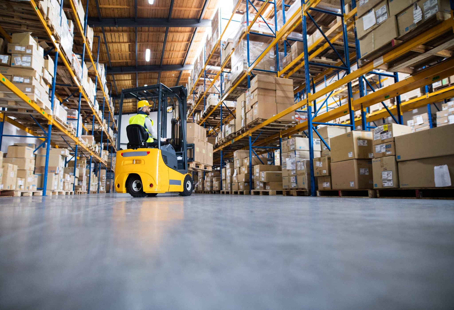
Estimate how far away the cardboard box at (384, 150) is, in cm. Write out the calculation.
Endpoints: (373, 151), (395, 148)
Physical size ≈ 34.1 cm
Size in the image = √((395 − 373)² + (151 − 148)²) = 22 px
Focal length ≈ 260 px
Distance from the camera = focal length × physical size ÷ size in the image = 260 × 34.1 ÷ 22 = 403.0 cm
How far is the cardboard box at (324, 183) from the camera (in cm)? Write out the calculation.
Endpoints: (324, 175), (324, 190)
Physical size ≈ 29.0 cm
Size in the image = 190 − 175 = 15 px
Distance from the camera = focal length × physical size ÷ size in the image = 260 × 29.0 ÷ 15 = 502.7 cm
